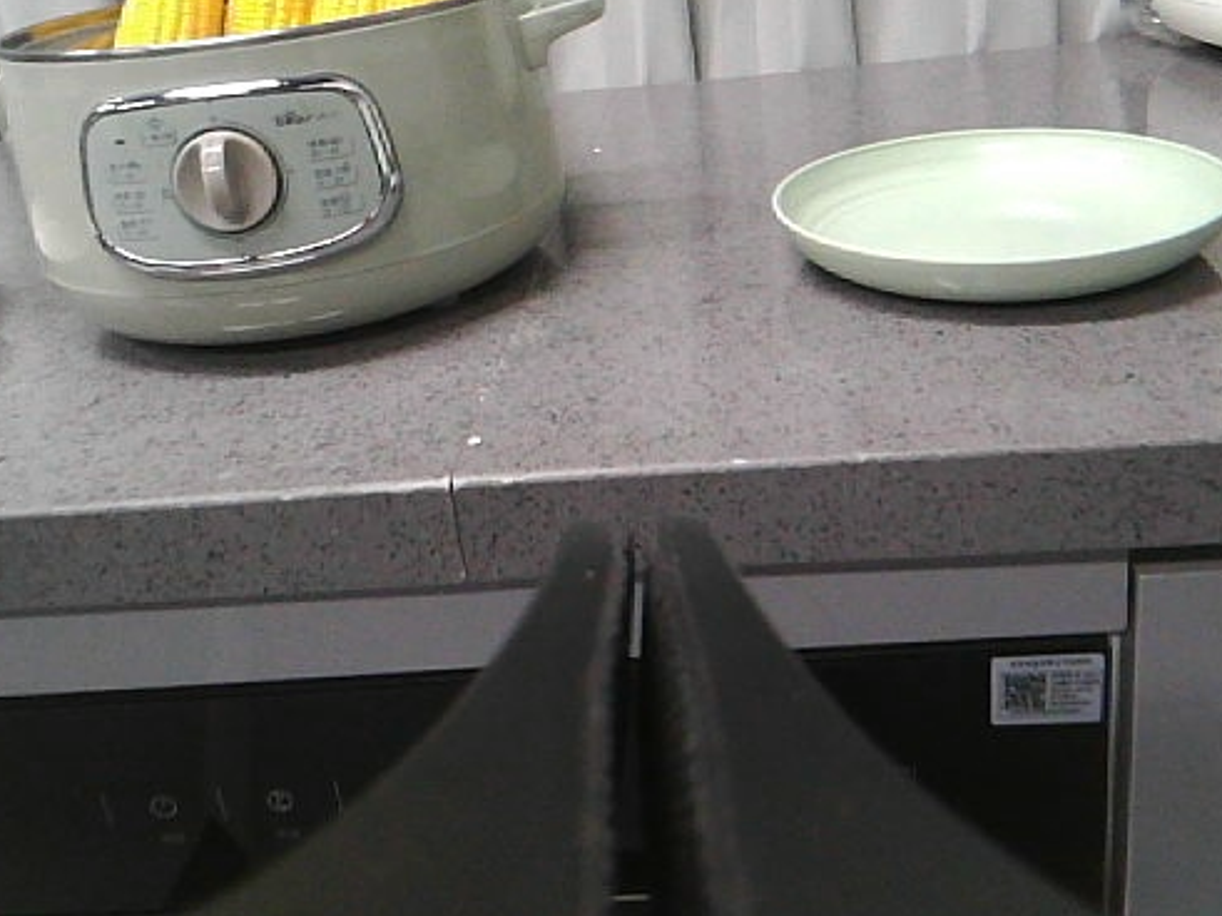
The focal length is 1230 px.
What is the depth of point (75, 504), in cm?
42.7
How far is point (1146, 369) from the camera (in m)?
0.44
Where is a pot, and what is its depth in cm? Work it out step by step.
Position in the image: (312, 180)
Opposite edges: (23, 193), (552, 130)
Size in pixels = sqrt((552 - 23)^2 + (193 - 130)^2) = 533 px
Physical size: about 22.8 cm
Distance from the camera = focal length * physical size / size in pixels = 1230 * 22.8 / 533 = 52.6 cm
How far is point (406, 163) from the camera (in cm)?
50.5
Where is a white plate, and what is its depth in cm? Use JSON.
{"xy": [1016, 212], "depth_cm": 59.2}
